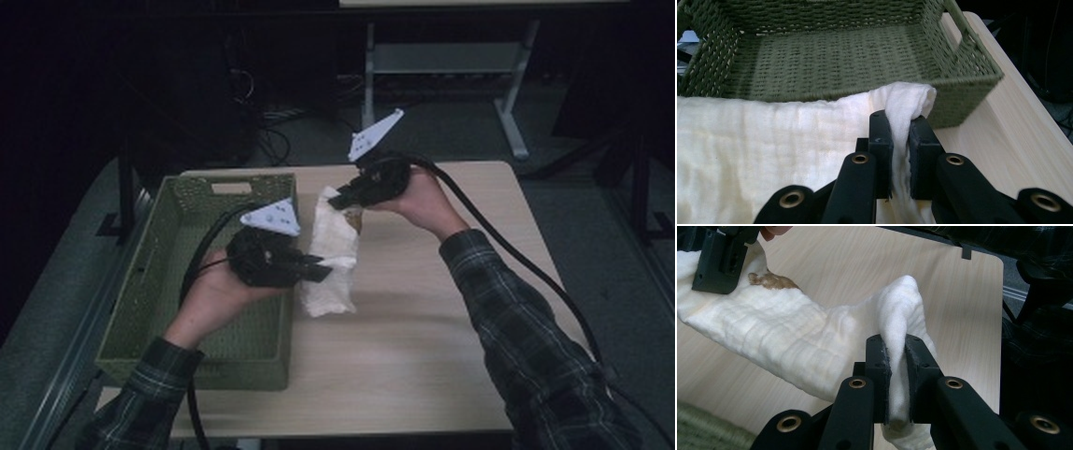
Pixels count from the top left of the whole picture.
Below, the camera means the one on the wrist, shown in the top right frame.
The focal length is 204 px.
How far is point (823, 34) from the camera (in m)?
0.425
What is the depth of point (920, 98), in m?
0.095
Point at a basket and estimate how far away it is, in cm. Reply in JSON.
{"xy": [967, 78], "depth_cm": 22.3}
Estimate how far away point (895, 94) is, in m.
0.095
